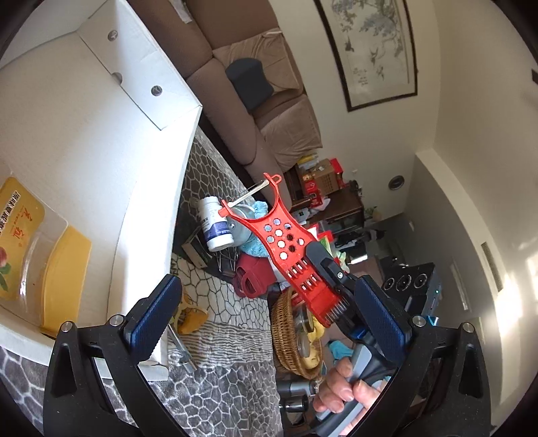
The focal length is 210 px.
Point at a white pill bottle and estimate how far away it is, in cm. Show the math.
Location: (217, 234)
Opposite edges: (205, 197), (222, 249)
Size in pixels = √((222 − 205)² + (249 − 197)²) = 55 px
Real size ≈ 9.8 cm
Depth = focal length × real size ÷ size in pixels = 210 × 9.8 ÷ 55 = 37.4 cm
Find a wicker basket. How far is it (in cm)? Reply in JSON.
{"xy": [282, 326], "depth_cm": 52.9}
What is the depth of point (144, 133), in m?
0.301
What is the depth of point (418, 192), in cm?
273.7
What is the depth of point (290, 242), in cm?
19.6
